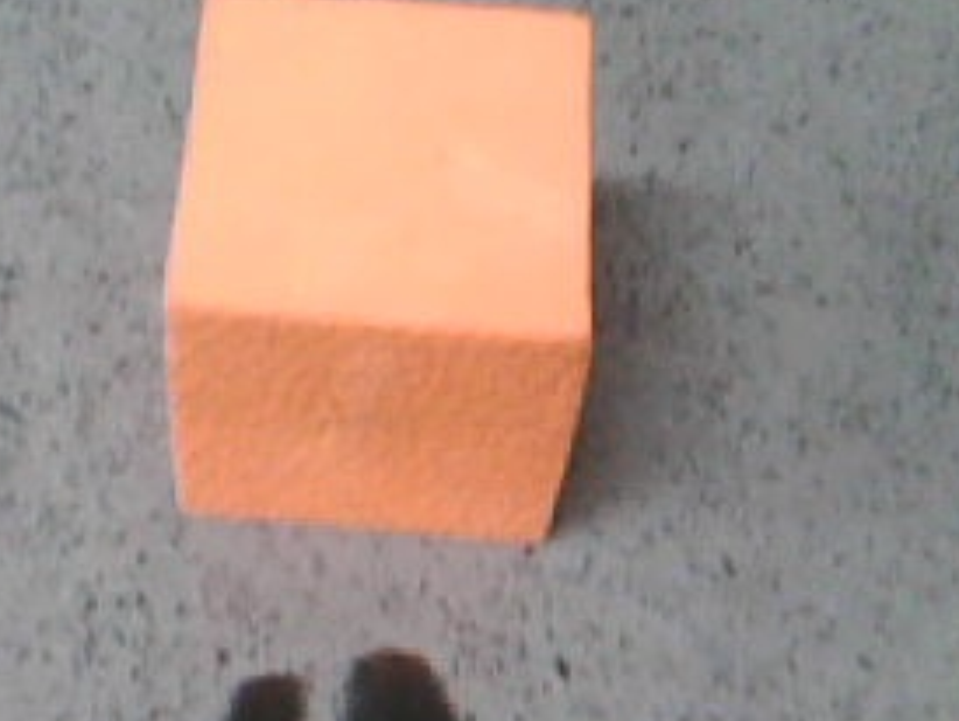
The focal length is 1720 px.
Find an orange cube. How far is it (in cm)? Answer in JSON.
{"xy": [379, 278], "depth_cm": 23.2}
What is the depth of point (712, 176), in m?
0.324
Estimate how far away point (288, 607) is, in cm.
26.9
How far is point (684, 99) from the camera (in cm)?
33.5
